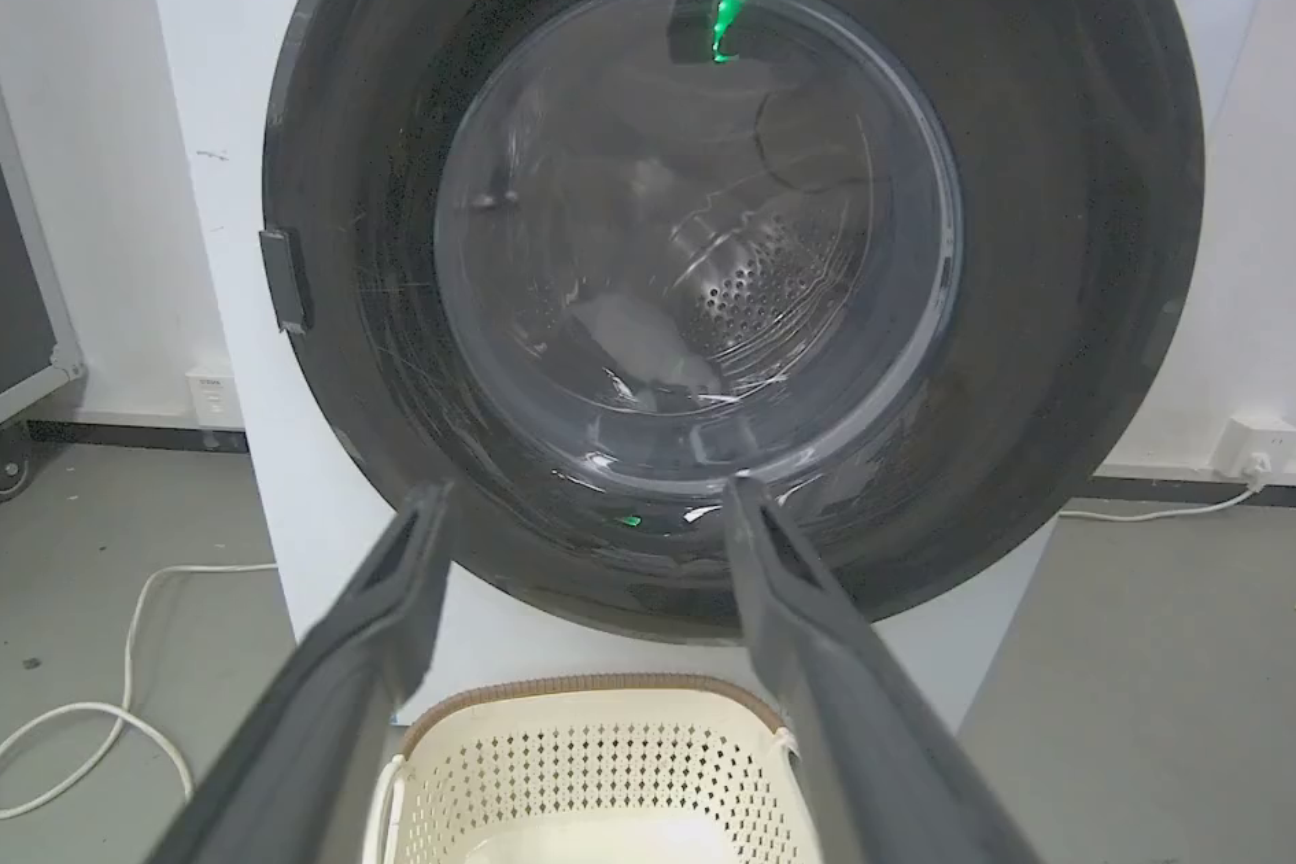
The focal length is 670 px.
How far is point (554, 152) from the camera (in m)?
0.419
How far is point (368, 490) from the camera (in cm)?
51.2
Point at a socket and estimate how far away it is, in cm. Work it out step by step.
Location: (1256, 434)
Edge pixels: (1223, 434), (1287, 463)
Size in pixels = √((1287 − 1223)² + (463 − 434)²) = 70 px
Physical size ≈ 10.9 cm
Distance = focal length × physical size ÷ size in pixels = 670 × 10.9 ÷ 70 = 104.3 cm
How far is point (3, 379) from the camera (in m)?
0.959
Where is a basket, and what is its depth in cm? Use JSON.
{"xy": [593, 831], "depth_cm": 58.5}
